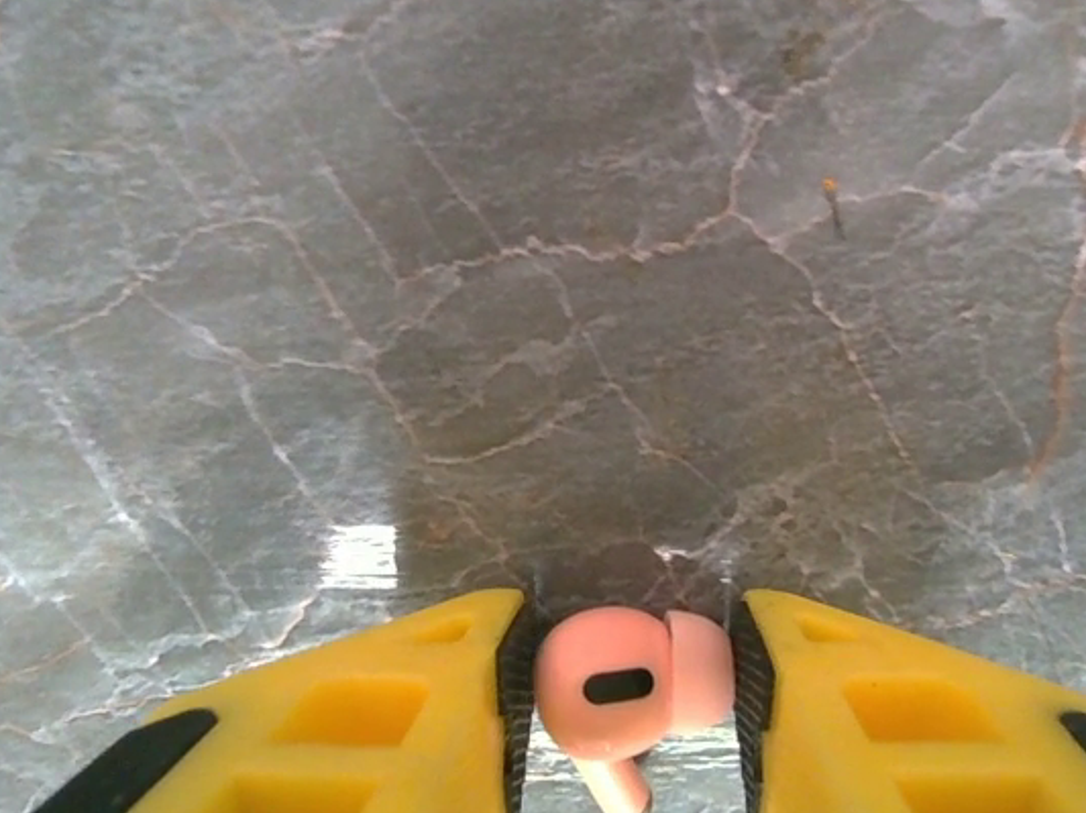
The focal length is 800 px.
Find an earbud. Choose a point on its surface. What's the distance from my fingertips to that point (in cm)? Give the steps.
Where the fingertips would meet: at (636, 625), depth ≈ 9.3 cm
Earbud: at (628, 677), depth ≈ 8.4 cm
Ahead = object depth - fingertip depth = 8.4 - 9.3 = -0.9 cm
Right of the fingertips ≈ -0.1 cm
Down from the fingertips ≈ 0.2 cm
Total distance = sqrt(ahead^2 + right^2 + down^2) = sqrt((-0.9)^2 + (-0.1)^2 + 0.2^2) = 0.9 cm
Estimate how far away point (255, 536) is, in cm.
9.1
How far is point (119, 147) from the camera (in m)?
0.076
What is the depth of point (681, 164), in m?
0.074
